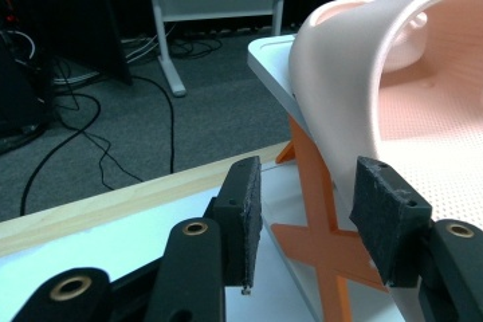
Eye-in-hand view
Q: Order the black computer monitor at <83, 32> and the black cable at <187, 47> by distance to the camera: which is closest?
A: The black computer monitor
